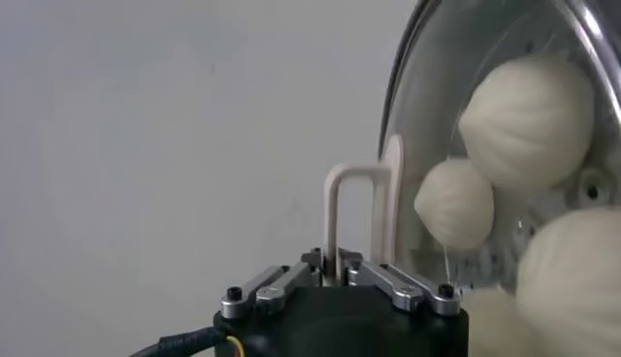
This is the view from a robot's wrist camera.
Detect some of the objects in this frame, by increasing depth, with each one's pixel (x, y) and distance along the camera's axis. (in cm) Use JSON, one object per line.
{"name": "white steamed bun", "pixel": [569, 290], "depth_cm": 12.5}
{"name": "white steamed bun", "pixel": [529, 124], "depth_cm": 16.6}
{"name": "metal steamer pot", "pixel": [446, 47], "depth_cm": 24.1}
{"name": "white steamed bun", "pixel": [454, 202], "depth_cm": 25.2}

